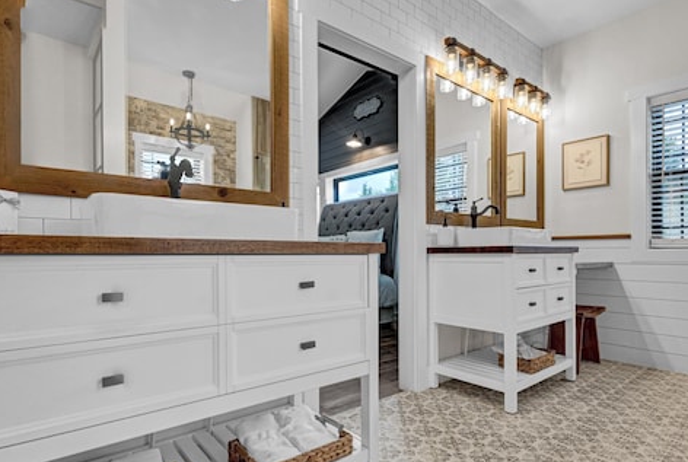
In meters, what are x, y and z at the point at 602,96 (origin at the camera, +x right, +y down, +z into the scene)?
(2.08, -1.07, 3.51)

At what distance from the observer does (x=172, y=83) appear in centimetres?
161

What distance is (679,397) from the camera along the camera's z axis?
8.25 feet

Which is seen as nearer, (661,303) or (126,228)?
(126,228)

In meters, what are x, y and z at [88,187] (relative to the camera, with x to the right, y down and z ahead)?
(-0.87, -0.15, 1.36)

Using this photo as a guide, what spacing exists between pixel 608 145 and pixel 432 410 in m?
2.62

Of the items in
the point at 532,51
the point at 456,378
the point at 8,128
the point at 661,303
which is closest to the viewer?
the point at 8,128

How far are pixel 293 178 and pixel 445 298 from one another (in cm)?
127

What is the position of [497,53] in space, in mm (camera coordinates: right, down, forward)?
(1186, -1375, 3362)

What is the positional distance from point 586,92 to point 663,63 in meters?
0.51

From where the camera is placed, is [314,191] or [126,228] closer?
[126,228]

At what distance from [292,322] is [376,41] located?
1787 millimetres

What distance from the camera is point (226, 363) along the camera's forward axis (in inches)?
44.2

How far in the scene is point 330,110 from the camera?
18.5 feet

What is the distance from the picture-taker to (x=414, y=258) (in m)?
2.60

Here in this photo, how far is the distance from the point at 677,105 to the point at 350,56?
2482 mm

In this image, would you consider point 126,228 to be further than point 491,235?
No

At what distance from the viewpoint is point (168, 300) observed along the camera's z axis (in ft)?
3.38

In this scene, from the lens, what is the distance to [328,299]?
1374mm

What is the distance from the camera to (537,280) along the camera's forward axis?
2.49m

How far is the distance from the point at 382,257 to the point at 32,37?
3.43 metres

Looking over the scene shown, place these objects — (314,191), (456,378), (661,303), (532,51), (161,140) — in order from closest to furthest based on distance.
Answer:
(161,140), (314,191), (456,378), (661,303), (532,51)

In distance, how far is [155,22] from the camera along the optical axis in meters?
1.58
